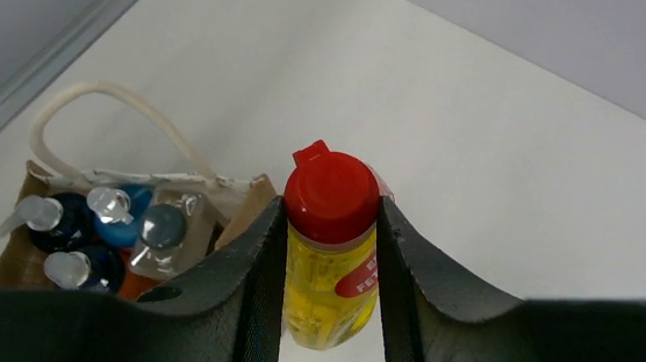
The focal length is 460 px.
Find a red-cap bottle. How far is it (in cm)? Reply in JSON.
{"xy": [332, 195], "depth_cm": 13.4}
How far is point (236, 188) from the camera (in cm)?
40.0
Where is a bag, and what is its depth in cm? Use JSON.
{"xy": [239, 201], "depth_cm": 40.7}
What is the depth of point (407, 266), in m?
0.09
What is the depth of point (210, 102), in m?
0.59
